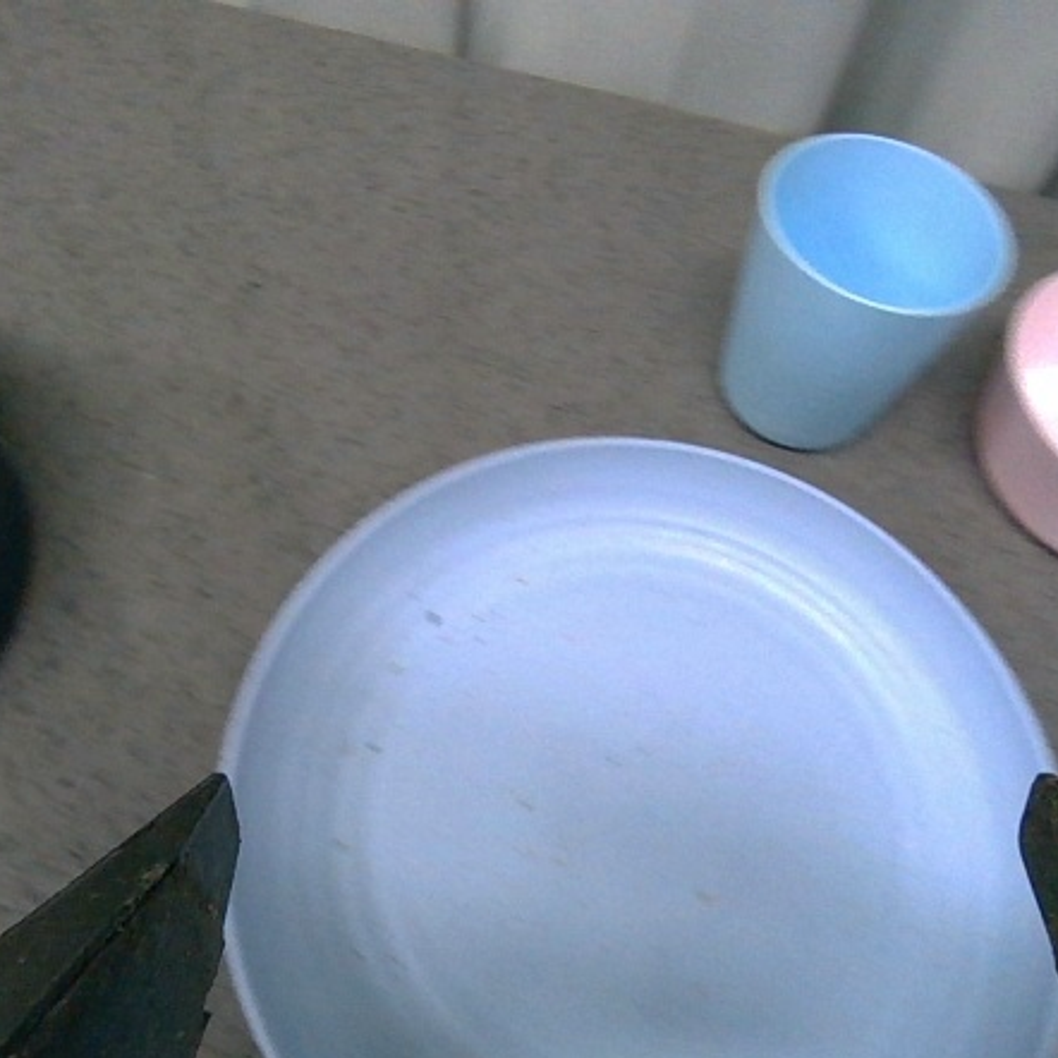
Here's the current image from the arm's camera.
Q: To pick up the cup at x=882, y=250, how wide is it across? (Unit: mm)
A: 70 mm
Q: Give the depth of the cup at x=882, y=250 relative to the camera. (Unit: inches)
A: 13 in
